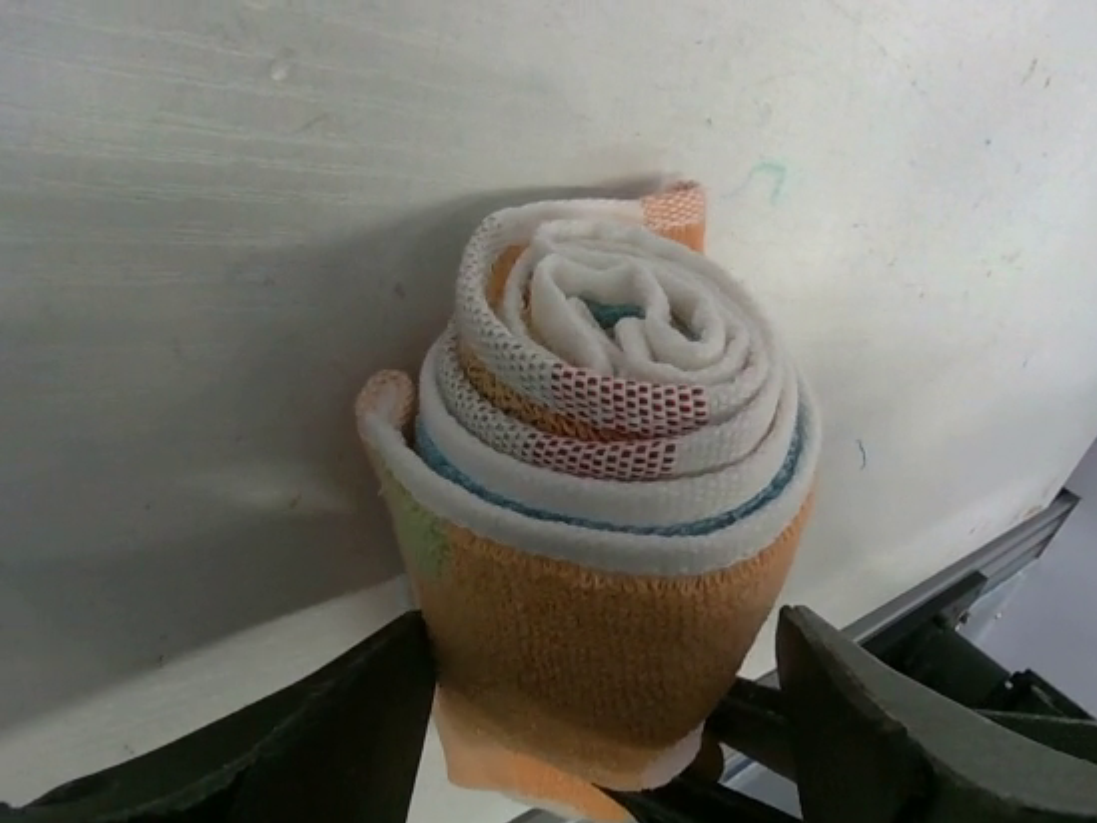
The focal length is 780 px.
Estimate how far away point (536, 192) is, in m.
0.13
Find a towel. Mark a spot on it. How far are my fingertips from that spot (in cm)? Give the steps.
Where the fingertips would meet: pixel (609, 614), depth: about 14.8 cm
Towel: pixel (596, 454), depth: about 10.1 cm
Forward = object depth - fingertip depth = 10.1 - 14.8 = -4.7 cm
Right of the fingertips: about 0.1 cm
Down from the fingertips: about -2.8 cm
Distance = sqrt(forward^2 + right^2 + down^2) = sqrt((-4.7)^2 + 0.1^2 + (-2.8)^2) = 5.5 cm
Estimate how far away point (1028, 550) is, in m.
0.69
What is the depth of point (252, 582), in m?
0.14
